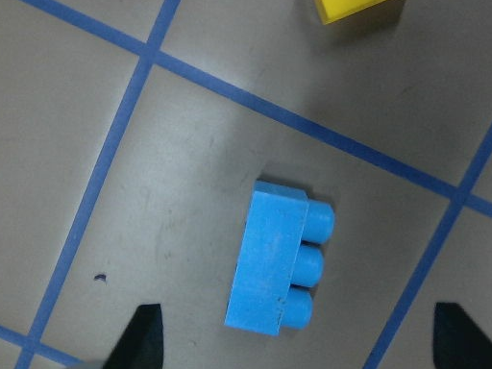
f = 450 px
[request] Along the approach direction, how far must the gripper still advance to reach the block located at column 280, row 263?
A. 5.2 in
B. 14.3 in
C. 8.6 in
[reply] A. 5.2 in
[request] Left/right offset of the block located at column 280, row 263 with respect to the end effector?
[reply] Left by 0.2 in
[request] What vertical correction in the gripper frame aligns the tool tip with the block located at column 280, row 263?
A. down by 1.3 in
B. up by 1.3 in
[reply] A. down by 1.3 in
